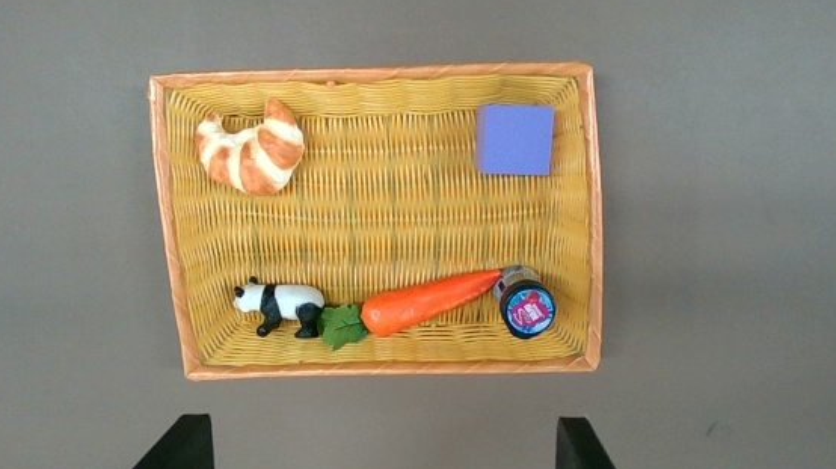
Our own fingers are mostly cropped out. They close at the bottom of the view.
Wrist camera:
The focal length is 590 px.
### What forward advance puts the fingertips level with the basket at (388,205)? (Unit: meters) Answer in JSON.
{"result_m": 0.429}

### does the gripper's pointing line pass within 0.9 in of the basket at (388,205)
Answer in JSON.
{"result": false}

